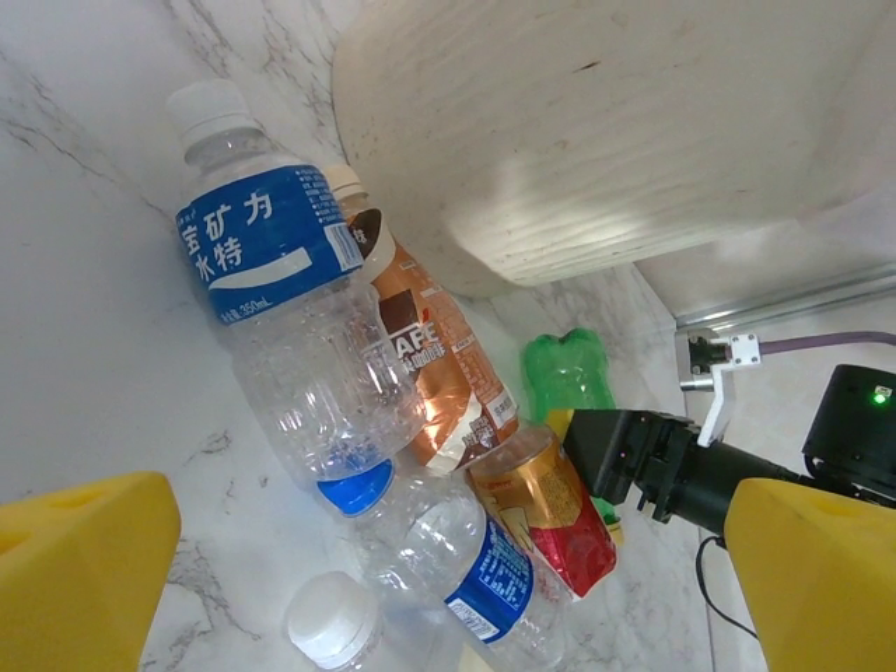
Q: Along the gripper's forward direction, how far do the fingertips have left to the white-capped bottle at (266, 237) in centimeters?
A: Roughly 11.9 centimetres.
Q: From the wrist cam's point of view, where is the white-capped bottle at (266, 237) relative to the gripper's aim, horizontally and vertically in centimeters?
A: 6.8 centimetres left and 0.6 centimetres up to line up with the white-capped bottle at (266, 237).
